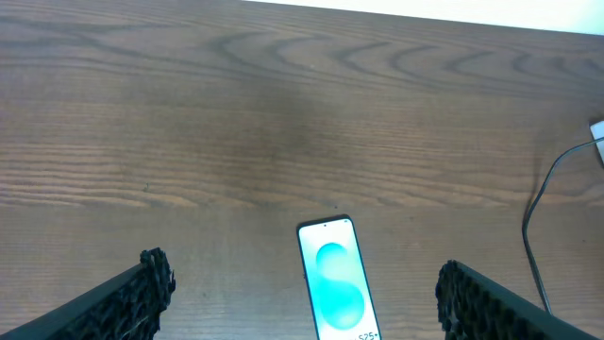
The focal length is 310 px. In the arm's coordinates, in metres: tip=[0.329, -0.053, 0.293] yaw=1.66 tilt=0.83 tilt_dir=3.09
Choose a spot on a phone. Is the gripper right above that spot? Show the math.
Phone: at (332, 261)
Where the gripper would land: (263, 284)
Offset right in the image: about 0.084 m
Offset up in the image: about 0.030 m
Image right, in the arm's axes = (cos(yaw), sin(yaw)) = (cos(1.66), sin(1.66)) = (-0.089, 0.996)
Image up, in the arm's axes = (-sin(yaw), cos(yaw)) = (-0.996, -0.089)
Move = offset right * image right + offset up * image up = 0.084 * (-0.089, 0.996) + 0.030 * (-0.996, -0.089) = (-0.037, 0.081) m
New position = tip + move = (0.329, -0.053) + (-0.037, 0.081) = (0.292, 0.028) m
Length of the move = sqrt((-0.037)^2 + 0.081^2) = 0.089 m
Lined up (within 0.02 m)? 0.089 >= 0.02, so no
